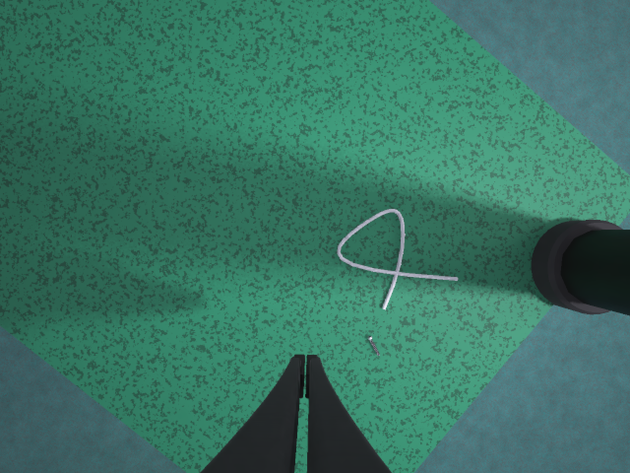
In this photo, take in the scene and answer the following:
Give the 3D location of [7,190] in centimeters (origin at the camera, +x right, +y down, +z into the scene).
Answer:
(-29.8, -4.4, 23.4)

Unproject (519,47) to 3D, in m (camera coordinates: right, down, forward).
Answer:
(0.894, -0.825, 1.058)

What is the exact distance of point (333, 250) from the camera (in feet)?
0.79

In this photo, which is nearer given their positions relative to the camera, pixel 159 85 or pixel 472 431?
pixel 159 85

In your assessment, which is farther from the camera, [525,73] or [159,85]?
[525,73]

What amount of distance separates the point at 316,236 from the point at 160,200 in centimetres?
15.7

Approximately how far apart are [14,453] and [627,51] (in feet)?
10.51

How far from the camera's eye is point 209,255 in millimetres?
238

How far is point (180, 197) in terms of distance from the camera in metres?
0.24

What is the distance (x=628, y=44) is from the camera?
1.07 metres

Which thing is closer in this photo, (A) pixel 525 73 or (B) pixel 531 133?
(B) pixel 531 133

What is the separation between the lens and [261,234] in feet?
0.78

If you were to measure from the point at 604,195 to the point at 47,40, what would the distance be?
570 millimetres

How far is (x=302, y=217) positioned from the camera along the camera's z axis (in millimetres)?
240

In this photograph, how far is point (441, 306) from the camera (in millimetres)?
243

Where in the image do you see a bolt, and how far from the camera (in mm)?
(371, 341), 239 mm

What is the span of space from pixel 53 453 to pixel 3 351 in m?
0.49

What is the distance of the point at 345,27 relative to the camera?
0.24 metres
